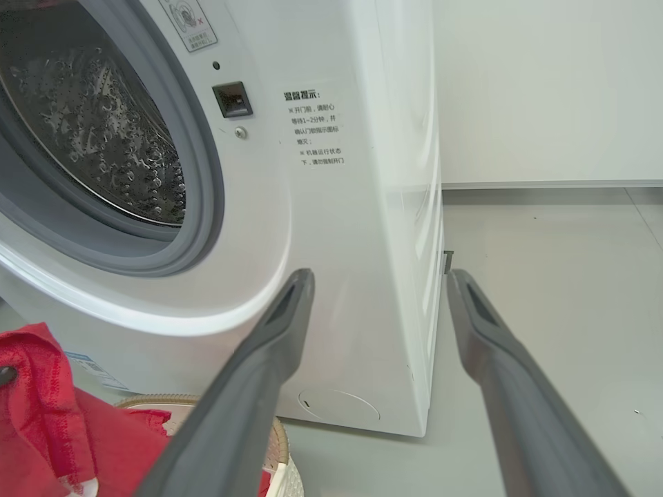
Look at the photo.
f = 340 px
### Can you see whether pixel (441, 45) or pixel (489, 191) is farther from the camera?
pixel (489, 191)

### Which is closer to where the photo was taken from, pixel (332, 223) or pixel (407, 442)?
pixel (332, 223)

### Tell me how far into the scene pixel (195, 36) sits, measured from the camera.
approx. 9.1 in

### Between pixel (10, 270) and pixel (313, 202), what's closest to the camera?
pixel (313, 202)

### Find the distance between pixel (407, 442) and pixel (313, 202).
approx. 16.2 in

